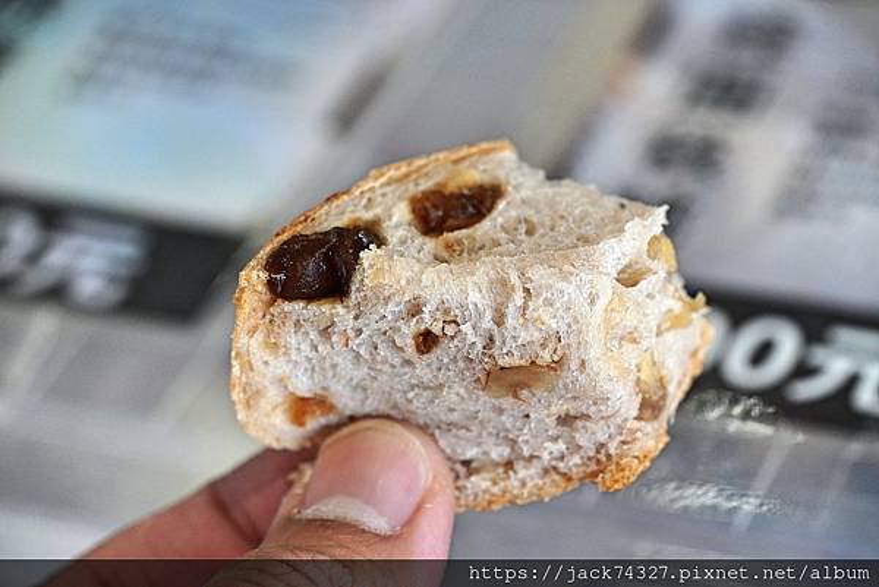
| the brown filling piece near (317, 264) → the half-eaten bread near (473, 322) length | 2.3 centimetres. |
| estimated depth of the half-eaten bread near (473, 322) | 21.4 centimetres. |
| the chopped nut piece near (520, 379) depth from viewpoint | 22.0 centimetres. |
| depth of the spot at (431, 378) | 22.4 centimetres. |
